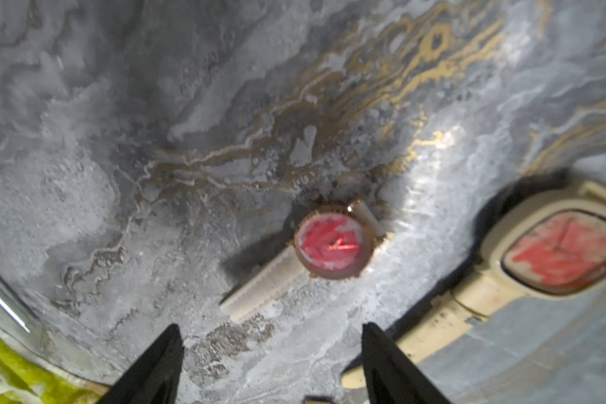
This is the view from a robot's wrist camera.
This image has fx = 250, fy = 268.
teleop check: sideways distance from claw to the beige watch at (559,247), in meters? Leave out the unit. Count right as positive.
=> +0.095
